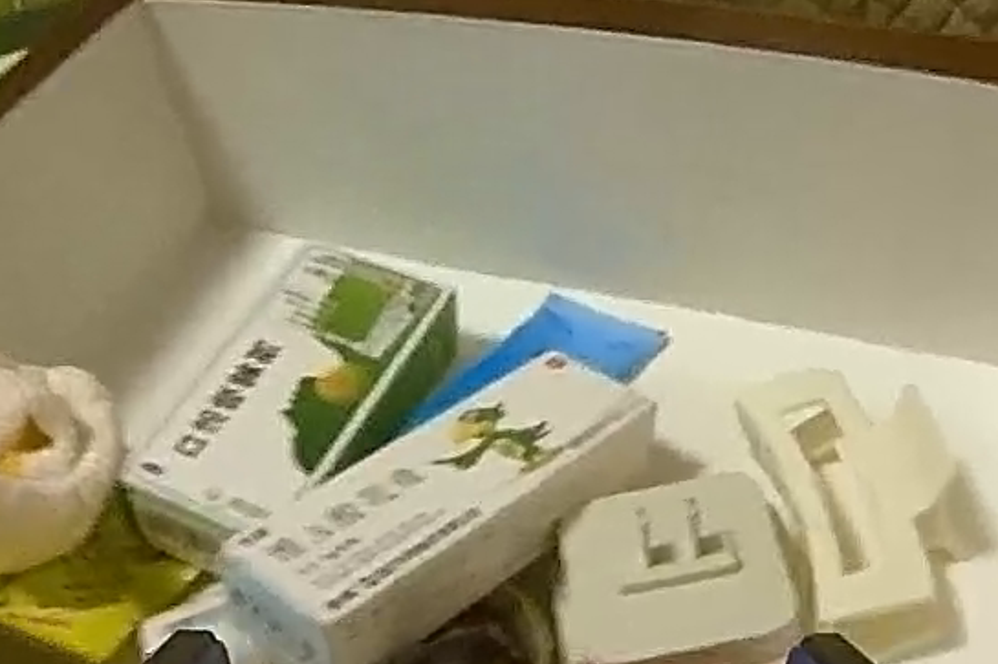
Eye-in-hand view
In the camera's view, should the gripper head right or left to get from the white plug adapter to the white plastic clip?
right
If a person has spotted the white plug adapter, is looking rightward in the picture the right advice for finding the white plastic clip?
yes
